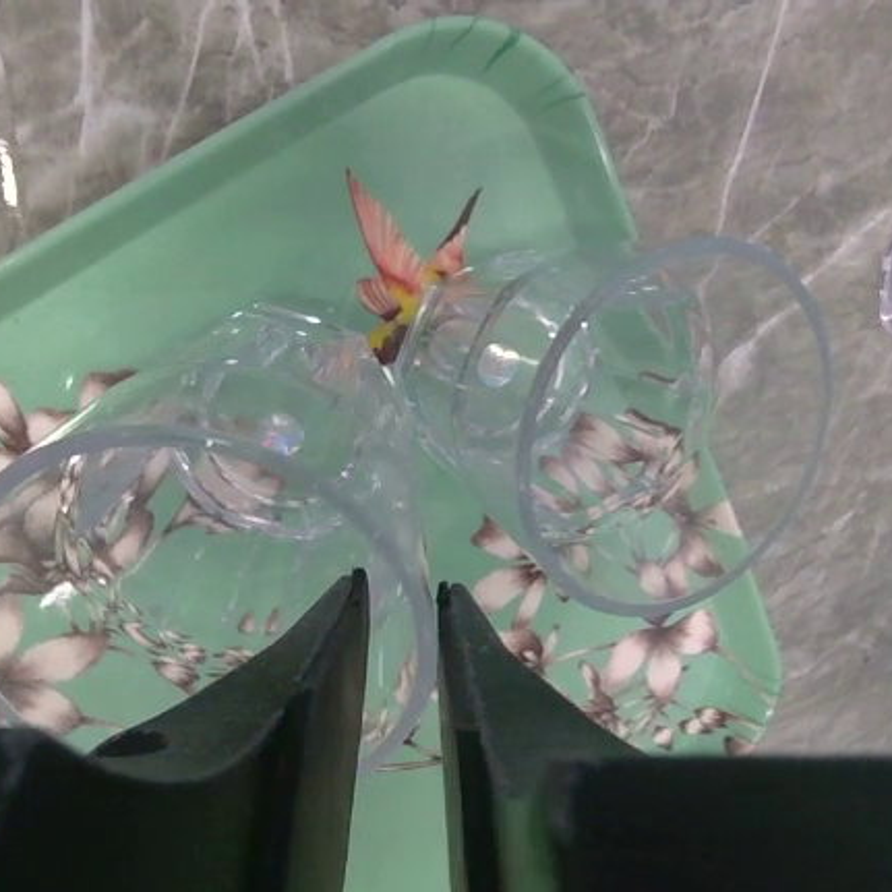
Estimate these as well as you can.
Question: left or right of the gripper, the mint-green hummingbird-print tray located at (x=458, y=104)?
Answer: To grasp the mint-green hummingbird-print tray, the jaws have to slide right.

Question: Along the approach axis only, how far from the fingertips to the mint-green hummingbird-print tray?
Answer: Measured along the approach axis, the fingertips are short of the mint-green hummingbird-print tray by 141 mm.

